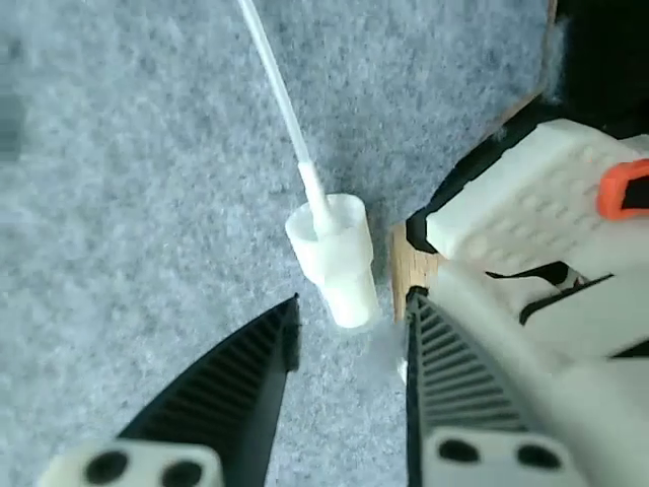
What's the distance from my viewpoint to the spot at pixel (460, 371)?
9.6 centimeters

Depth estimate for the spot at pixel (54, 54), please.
10.3 centimeters

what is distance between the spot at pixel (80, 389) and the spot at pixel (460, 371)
11.8 centimeters

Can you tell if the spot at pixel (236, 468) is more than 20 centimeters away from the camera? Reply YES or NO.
NO

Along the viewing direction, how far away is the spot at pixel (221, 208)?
13.1 centimeters

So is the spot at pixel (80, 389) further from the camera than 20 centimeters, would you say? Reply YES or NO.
NO

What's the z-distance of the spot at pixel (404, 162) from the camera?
14.0 centimeters

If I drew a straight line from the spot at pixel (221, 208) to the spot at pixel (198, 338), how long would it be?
4.6 centimeters

